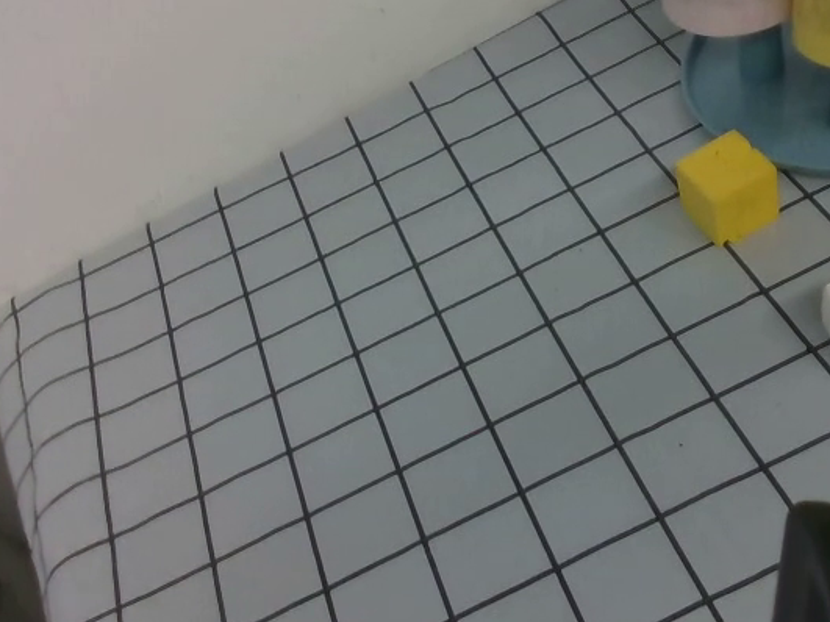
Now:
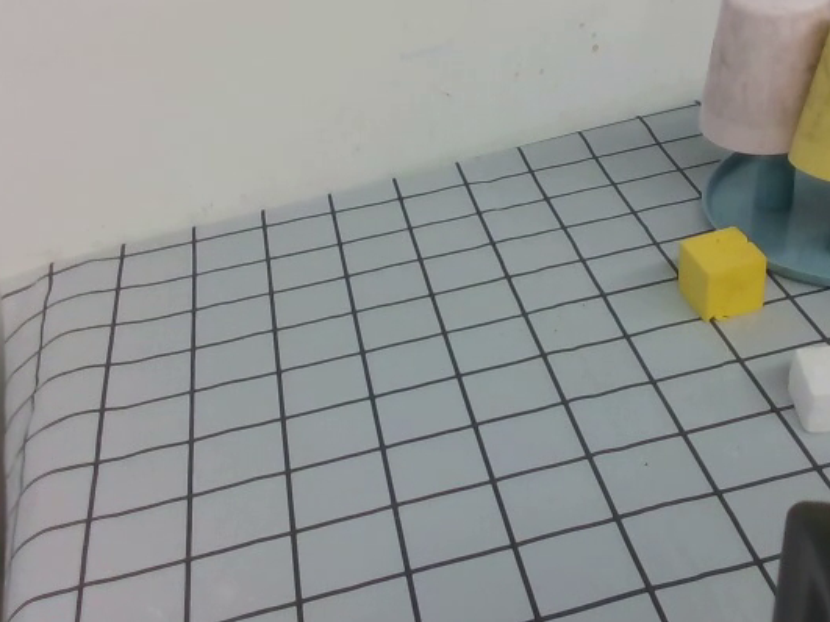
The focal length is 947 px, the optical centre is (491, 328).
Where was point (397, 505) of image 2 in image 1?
[427, 539]
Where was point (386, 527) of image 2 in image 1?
[421, 567]
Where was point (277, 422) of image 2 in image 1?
[284, 457]
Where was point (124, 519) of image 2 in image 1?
[153, 601]
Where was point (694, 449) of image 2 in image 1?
[730, 415]
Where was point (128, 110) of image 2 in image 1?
[38, 123]
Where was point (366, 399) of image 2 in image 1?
[371, 412]
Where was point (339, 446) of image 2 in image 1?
[354, 475]
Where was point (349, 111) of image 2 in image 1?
[278, 59]
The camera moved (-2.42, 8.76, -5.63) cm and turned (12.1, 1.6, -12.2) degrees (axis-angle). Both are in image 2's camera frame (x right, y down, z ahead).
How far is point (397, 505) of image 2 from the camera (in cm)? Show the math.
In image 1: (427, 539)
Lens distortion: small
Corrected for the turn = (427, 539) rotated by (-12.1, -1.6, 12.2) degrees = (326, 739)
Parallax in y = 739 - 505 = 234 px
Pixels from centre = 739 - 328 = 411 px
Depth = (focal length · move down - pixels from centre · move ahead) / parallax = (947 · 8.76 - 411 · (-5.63)) / 234 = (8295.72 - (-2313.93)) / 234 = 10609.65 / 234 = 45.3 cm
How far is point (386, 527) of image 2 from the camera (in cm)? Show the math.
In image 1: (421, 567)
Lens distortion: small
Corrected for the turn = (421, 567) rotated by (-12.1, -1.6, 12.2) degrees = (312, 769)
Parallax in y = 769 - 527 = 242 px
Pixels from centre = 769 - 328 = 441 px
Depth = (focal length · move down - pixels from centre · move ahead) / parallax = (947 · 8.76 - 441 · (-5.63)) / 242 = (8295.72 - (-2482.83)) / 242 = 10778.55 / 242 = 44.5 cm
